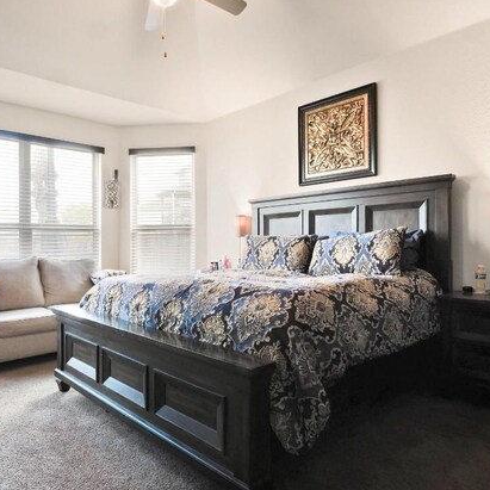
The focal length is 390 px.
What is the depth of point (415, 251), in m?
3.033
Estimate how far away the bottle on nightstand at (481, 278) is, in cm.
279.5
